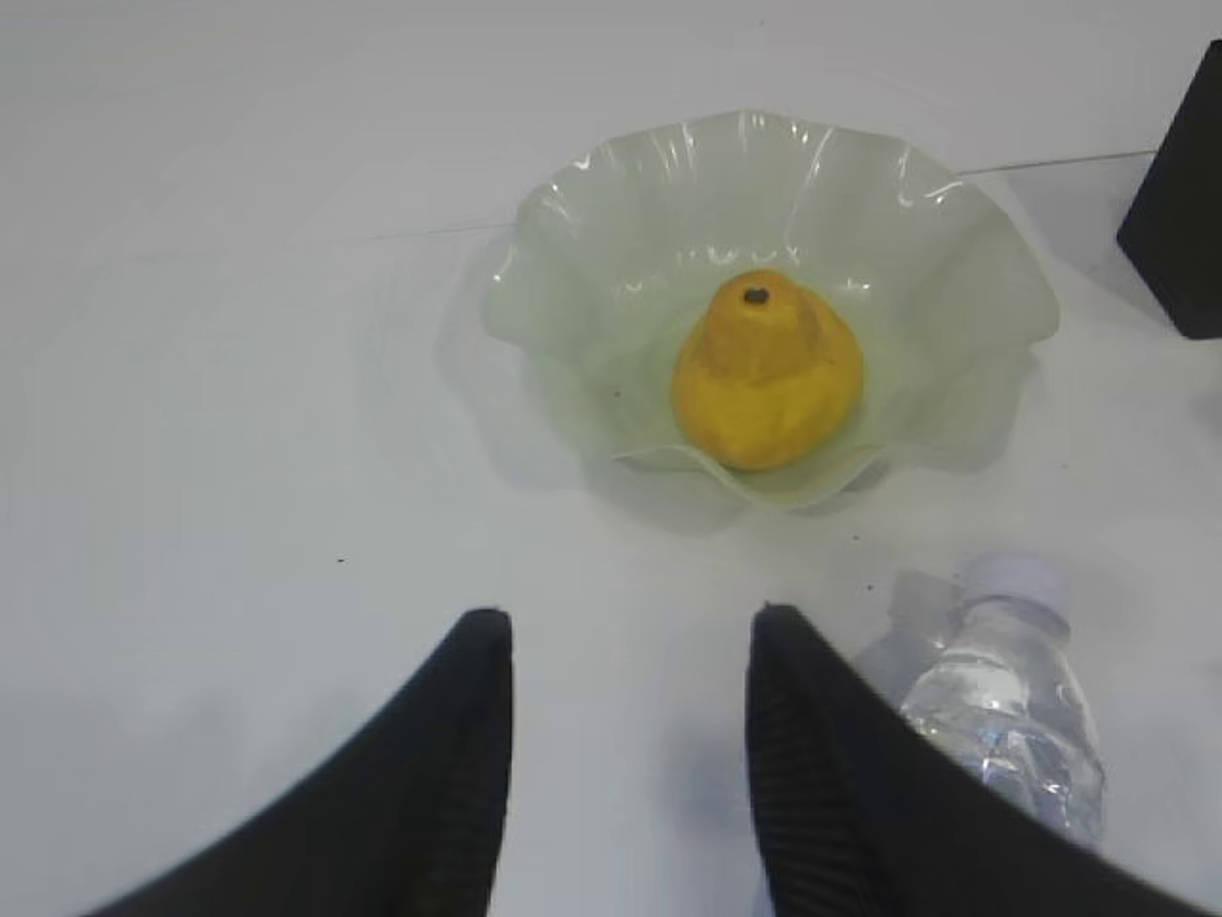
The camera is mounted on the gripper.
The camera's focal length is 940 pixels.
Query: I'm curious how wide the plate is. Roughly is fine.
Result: about 0.21 m
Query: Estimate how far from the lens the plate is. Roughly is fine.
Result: about 0.41 m
